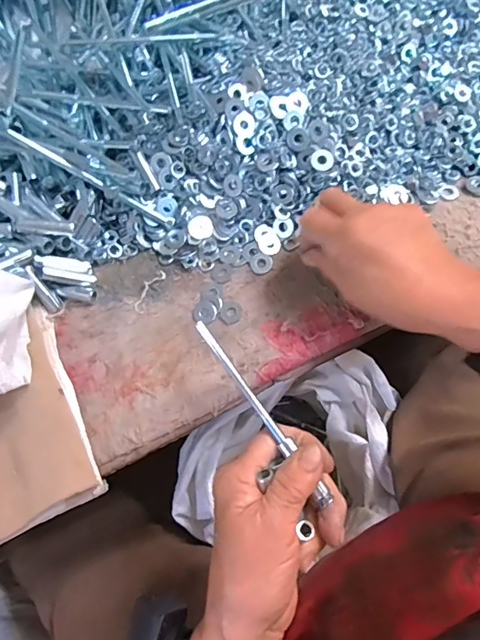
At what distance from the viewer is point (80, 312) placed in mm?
388

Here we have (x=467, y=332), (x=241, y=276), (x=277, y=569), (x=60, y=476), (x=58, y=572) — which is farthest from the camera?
(x=58, y=572)

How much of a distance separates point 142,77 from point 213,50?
0.242 ft

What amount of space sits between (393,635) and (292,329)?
0.204 m

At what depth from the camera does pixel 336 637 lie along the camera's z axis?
29.3 centimetres

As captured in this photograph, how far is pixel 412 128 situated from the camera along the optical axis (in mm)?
401

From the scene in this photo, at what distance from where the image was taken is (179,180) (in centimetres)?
41.1

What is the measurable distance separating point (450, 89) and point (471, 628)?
1.323ft

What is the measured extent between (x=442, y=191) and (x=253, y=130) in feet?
0.566

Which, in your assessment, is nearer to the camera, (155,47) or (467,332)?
(467,332)

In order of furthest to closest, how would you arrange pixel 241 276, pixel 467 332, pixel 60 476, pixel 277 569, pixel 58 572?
pixel 58 572, pixel 241 276, pixel 60 476, pixel 467 332, pixel 277 569

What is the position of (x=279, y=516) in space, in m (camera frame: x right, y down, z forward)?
(0.023, 0.114, 0.268)

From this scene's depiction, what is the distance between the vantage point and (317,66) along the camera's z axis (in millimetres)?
405

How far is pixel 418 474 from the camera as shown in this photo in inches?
18.84

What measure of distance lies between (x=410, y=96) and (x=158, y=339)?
0.303 metres

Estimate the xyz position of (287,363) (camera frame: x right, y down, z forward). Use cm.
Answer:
(3.7, 3.3, 35.4)

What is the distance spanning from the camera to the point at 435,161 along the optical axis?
1.329 feet

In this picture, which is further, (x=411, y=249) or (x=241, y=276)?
(x=241, y=276)

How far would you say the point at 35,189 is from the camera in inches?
15.79

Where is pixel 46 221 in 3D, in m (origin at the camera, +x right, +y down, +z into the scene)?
(-0.159, -0.081, 0.381)

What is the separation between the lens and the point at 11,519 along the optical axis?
32.1 centimetres

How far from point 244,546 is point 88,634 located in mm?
265

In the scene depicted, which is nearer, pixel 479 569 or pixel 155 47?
pixel 479 569
